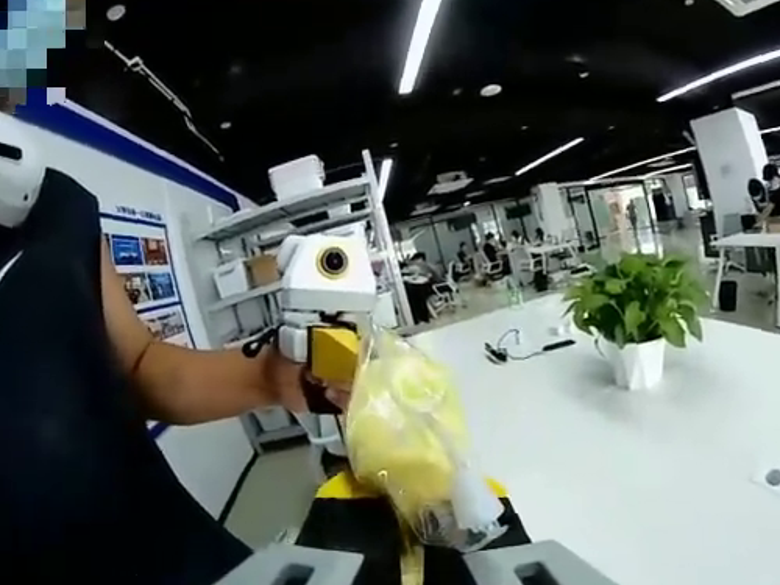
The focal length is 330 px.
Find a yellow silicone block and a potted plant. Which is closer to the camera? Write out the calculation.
Yellow silicone block: pixel (334, 345), depth ≈ 16.1 cm
Potted plant: pixel (641, 301), depth ≈ 56.7 cm
Depths: 16.1 < 56.7
Closer: yellow silicone block
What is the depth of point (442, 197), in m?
5.319
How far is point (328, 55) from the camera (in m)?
1.813
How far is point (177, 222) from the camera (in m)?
1.962
